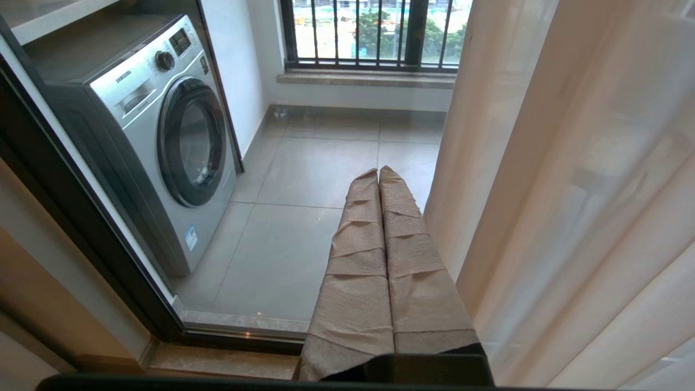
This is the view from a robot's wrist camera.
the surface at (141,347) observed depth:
42 in
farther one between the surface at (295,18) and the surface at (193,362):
The surface at (295,18)
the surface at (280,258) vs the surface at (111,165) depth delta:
17 in
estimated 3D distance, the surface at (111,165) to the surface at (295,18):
47 in
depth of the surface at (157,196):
41 in
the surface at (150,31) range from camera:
38 in
